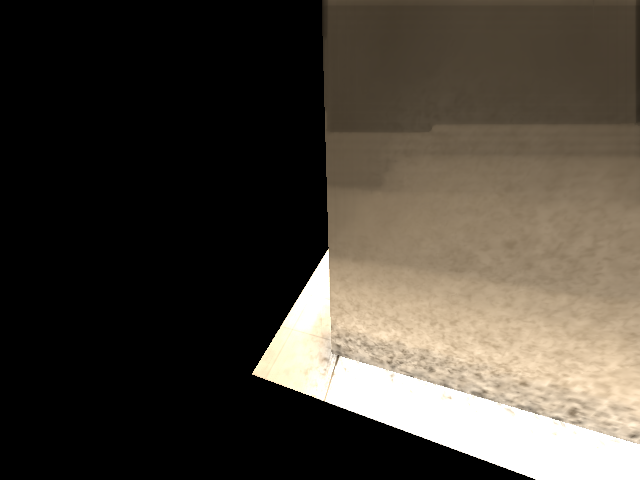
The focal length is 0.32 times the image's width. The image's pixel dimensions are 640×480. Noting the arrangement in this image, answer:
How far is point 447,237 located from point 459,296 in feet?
1.025

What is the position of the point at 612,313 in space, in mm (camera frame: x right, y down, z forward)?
(1112, 279, 855)

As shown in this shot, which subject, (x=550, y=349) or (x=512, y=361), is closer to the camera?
(x=550, y=349)

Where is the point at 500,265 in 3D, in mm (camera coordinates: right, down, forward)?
(731, 103, 910)

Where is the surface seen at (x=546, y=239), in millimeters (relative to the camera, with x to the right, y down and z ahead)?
(821, -2, 815)

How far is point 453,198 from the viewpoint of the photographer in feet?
2.803

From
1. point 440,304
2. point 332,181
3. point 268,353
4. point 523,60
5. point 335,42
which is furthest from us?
point 268,353

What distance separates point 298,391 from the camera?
1.353 metres

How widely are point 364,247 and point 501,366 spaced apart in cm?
92.8

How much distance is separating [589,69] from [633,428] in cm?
159.3

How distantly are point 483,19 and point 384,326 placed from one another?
1.285 meters

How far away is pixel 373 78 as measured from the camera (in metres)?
0.766

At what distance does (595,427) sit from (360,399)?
115.0 cm

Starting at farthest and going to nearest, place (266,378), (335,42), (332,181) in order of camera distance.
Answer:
(266,378) → (332,181) → (335,42)

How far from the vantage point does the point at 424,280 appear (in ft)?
3.469

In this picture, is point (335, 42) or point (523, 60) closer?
point (523, 60)

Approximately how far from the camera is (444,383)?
1.329m

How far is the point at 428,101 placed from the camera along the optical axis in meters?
0.745

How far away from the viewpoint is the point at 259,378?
4.742ft

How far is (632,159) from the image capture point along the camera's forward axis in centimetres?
65.0

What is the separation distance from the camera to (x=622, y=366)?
934 mm

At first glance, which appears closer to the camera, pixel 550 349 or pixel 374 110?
pixel 374 110

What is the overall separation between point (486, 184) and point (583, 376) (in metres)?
1.030
